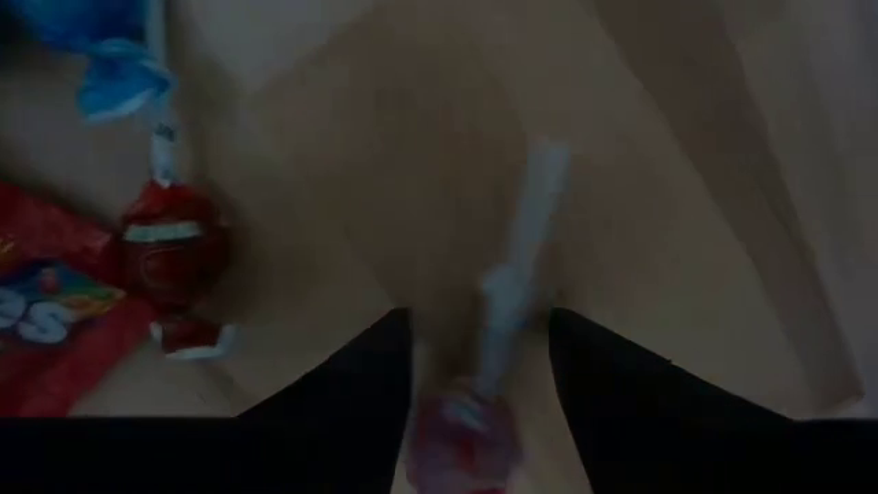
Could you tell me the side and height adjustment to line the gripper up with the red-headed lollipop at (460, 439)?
0.6 centimeters left and 2.6 centimeters down should do it.
